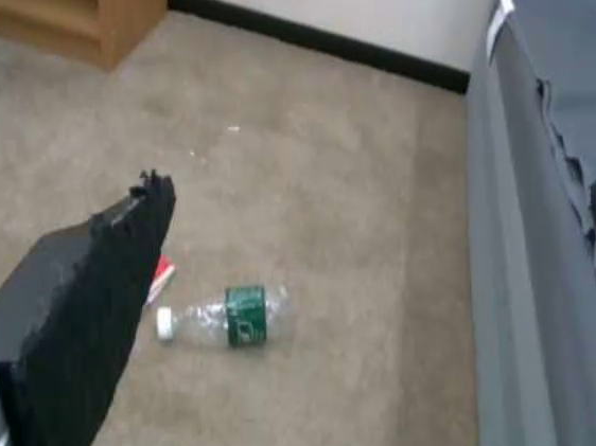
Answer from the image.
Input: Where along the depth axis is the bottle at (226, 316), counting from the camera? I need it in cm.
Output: 72.5
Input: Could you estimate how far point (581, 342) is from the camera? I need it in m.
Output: 0.404
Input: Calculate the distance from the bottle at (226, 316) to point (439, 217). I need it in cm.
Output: 48.1
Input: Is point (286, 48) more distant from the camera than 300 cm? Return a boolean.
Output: False
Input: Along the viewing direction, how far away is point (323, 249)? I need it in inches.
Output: 35.6
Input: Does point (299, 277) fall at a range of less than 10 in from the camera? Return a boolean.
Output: False
